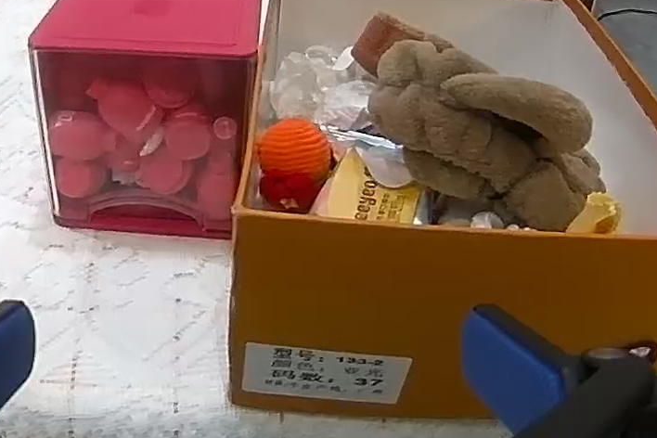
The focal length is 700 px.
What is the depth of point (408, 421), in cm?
28.8
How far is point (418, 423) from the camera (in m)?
0.29
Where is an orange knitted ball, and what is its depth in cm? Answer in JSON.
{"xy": [289, 148], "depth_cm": 37.7}
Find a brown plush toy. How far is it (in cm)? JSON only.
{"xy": [481, 135], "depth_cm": 29.1}
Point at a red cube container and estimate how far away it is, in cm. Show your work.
Position in the image: (140, 60)
Edges: (35, 91), (249, 108)
Apparent size = sqrt((249 - 35)^2 + (108 - 91)^2) = 215 px
Physical size ≈ 11.1 cm
Depth = focal length * physical size / apparent size = 700 * 11.1 / 215 = 36.1 cm
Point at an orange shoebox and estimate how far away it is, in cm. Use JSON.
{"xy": [346, 315], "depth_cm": 25.2}
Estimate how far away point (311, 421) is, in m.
0.29
